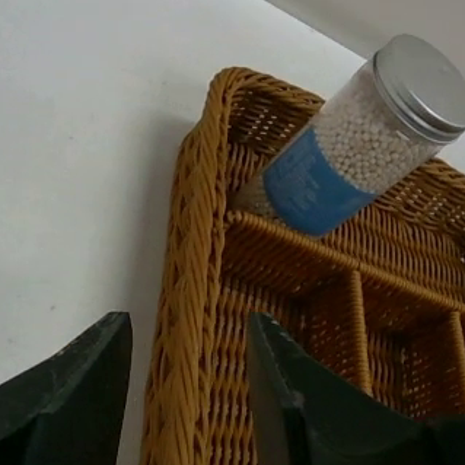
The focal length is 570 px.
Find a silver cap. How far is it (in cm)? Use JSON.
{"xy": [421, 85], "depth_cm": 26.6}
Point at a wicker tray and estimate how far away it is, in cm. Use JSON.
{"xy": [421, 301], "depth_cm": 35.6}
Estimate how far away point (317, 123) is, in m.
0.305
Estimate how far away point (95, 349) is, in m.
0.113
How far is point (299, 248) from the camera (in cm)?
32.0
